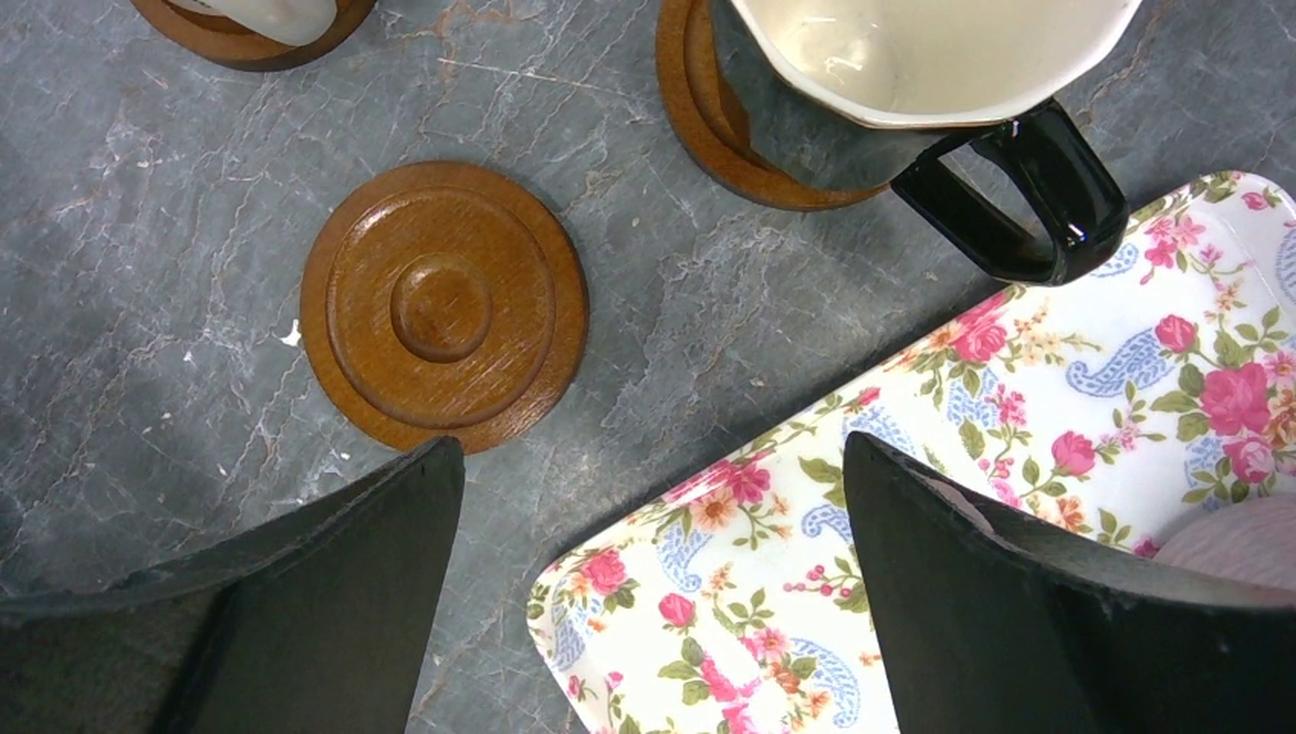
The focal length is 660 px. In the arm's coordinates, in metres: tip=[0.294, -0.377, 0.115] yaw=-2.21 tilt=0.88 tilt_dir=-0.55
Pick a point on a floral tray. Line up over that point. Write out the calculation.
Floral tray: pixel (1095, 398)
Going straight down, the gripper lands at: (679, 416)
Gap right in the image ≈ 0.147 m
Gap up in the image ≈ 0.006 m
Image right, in the arm's axes = (cos(yaw), sin(yaw)) = (cos(-2.21), sin(-2.21)) = (-0.597, -0.803)
Image up, in the arm's axes = (-sin(yaw), cos(yaw)) = (0.803, -0.597)
Move = gap right × image right + gap up × image up = 0.147 × (-0.597, -0.803) + 0.006 × (0.803, -0.597) = (-0.083, -0.122) m
Target = tip + move = (0.294, -0.377) + (-0.083, -0.122) = (0.211, -0.499) m
Length of the move = √((-0.083)² + (-0.122)²) = 0.148 m
Lined up before moving (within 0.02 m)? 0.148 ≥ 0.02, so no
